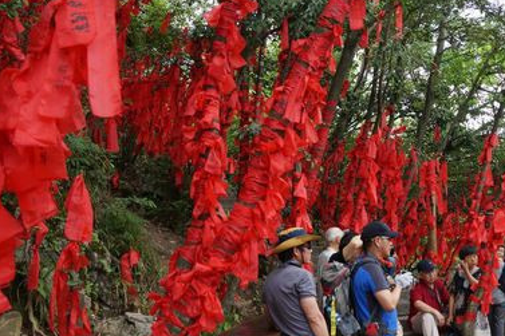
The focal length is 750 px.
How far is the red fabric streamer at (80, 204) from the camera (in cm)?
360.0
